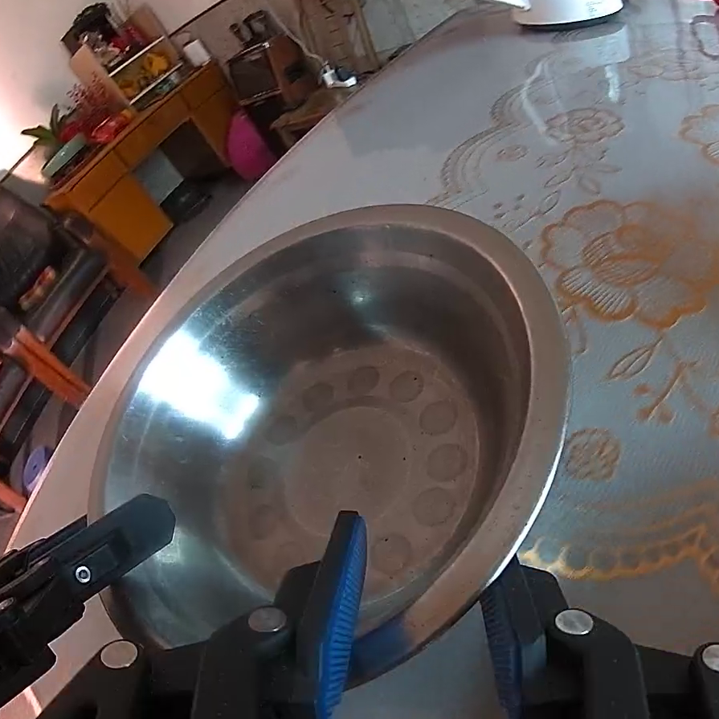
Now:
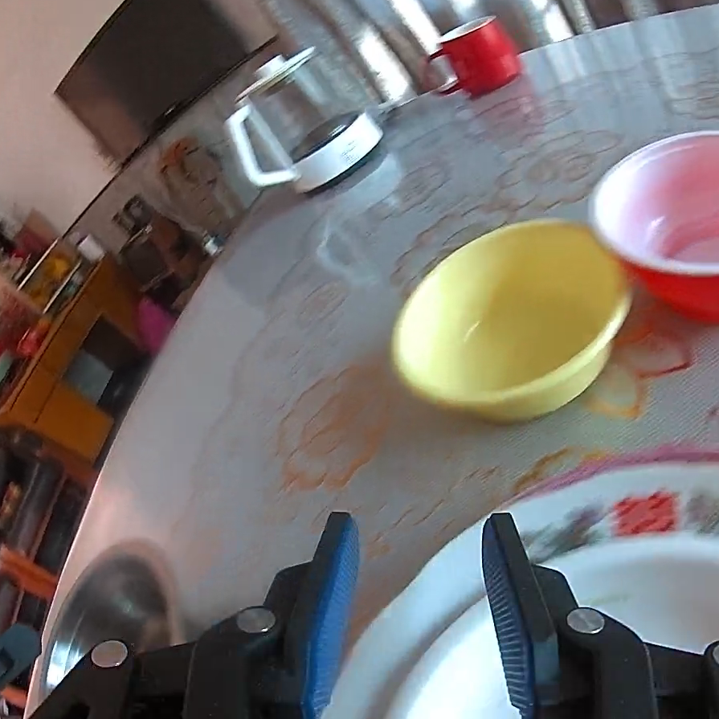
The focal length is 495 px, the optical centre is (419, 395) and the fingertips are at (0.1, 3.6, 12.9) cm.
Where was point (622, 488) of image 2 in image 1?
out of view
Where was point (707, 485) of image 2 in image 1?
out of view
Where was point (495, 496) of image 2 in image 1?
out of view
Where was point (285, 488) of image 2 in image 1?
[563, 308]
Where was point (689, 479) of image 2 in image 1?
out of view
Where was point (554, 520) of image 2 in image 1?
out of view
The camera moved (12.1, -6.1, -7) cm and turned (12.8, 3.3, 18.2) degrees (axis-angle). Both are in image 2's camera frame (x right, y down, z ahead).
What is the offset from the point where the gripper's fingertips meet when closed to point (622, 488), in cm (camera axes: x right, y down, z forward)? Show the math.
Match in image 1: out of view, so can't triangulate
Depth by eye ≈ 14.1 cm
Right of the camera ≈ 6.2 cm
Down from the camera ≈ 2.9 cm
From the fingertips = (right, down, depth) − fingertips = (6.2, 2.9, 14.1) − (0.1, 3.6, 12.9) = (6.1, -0.7, 1.2) cm
Between the fingers? no
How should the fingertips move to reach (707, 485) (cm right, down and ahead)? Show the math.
Match in image 1: out of view, so can't triangulate
Depth by eye ≈ 12.7 cm
Right of the camera ≈ 8.5 cm
Down from the camera ≈ 2.7 cm
From the fingertips = (right, down, depth) − fingertips = (8.5, 2.7, 12.7) − (0.1, 3.6, 12.9) = (8.4, -0.9, -0.2) cm
Between the fingers? no
